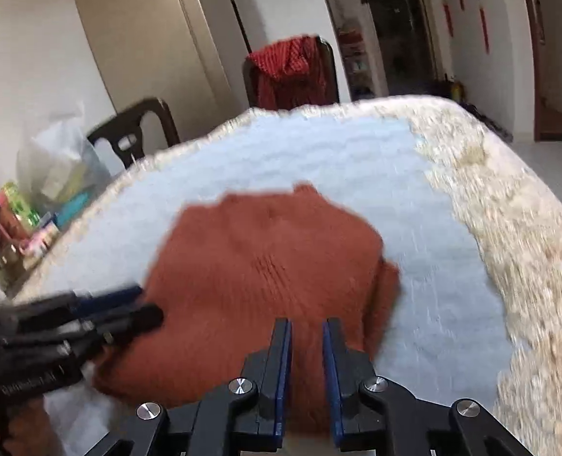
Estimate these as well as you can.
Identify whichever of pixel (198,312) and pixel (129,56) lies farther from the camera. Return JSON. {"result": "pixel (129,56)"}
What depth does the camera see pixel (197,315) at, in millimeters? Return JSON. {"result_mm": 162}
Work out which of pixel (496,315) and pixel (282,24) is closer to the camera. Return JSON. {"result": "pixel (496,315)"}
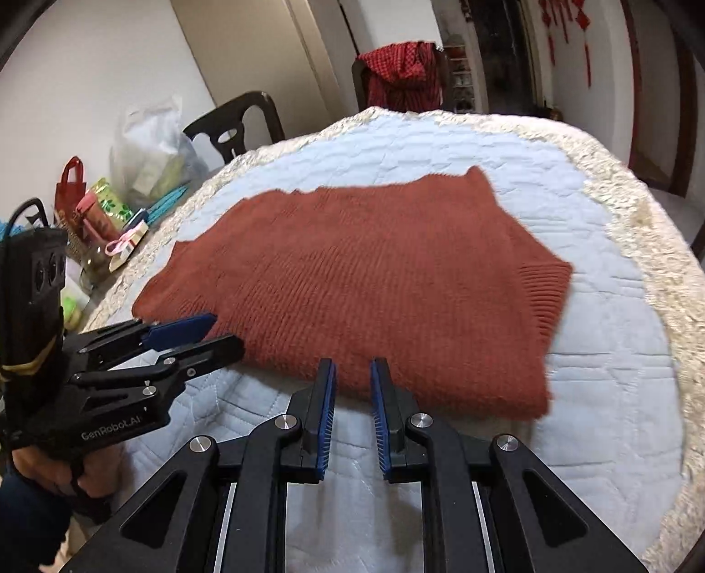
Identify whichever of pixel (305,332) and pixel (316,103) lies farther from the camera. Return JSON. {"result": "pixel (316,103)"}
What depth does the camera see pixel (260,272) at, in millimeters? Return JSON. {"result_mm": 201}
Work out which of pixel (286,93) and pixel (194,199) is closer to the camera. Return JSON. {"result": "pixel (194,199)"}
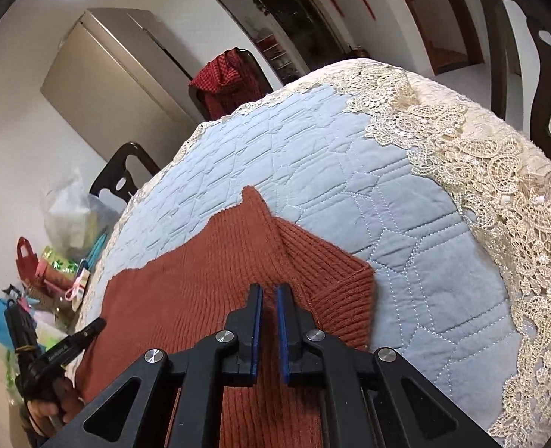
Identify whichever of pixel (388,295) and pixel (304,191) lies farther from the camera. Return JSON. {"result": "pixel (304,191)"}
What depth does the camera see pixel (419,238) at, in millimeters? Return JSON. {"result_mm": 108}
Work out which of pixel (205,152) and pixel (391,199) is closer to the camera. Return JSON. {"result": "pixel (391,199)"}
